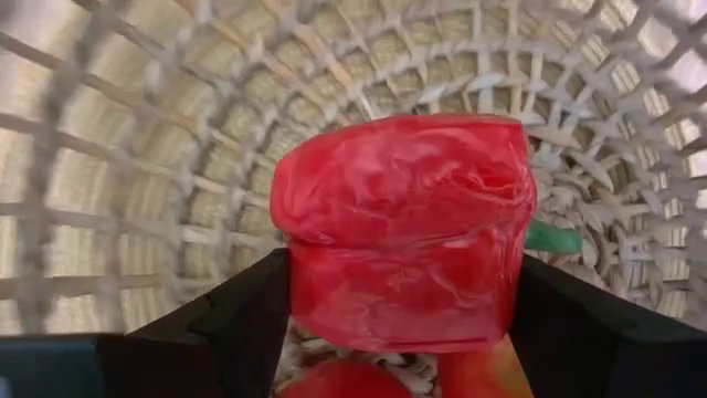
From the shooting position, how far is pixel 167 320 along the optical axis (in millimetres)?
64

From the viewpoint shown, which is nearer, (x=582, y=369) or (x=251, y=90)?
(x=582, y=369)

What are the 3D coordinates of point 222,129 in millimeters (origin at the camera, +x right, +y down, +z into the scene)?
(-60, -32, 159)

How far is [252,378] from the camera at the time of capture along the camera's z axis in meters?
0.078

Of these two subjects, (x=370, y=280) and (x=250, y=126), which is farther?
(x=250, y=126)

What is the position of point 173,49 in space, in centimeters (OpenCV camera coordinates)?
(-8.0, -6.7, 15.5)

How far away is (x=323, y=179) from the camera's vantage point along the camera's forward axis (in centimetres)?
9.2

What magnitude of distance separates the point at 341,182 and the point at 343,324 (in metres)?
0.039

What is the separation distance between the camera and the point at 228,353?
66 millimetres

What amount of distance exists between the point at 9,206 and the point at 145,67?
80mm

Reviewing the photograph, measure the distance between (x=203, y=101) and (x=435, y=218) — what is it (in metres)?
0.122

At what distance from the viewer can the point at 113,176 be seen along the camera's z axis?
0.153 m

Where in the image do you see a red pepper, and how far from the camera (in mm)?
[403,226], 88 mm

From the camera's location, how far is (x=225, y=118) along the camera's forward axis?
15.9 cm

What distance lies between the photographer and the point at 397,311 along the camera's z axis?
3.73 inches

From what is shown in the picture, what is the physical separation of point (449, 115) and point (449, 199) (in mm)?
21

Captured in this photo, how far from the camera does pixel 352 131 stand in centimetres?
9.1

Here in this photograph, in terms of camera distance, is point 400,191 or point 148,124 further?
point 148,124
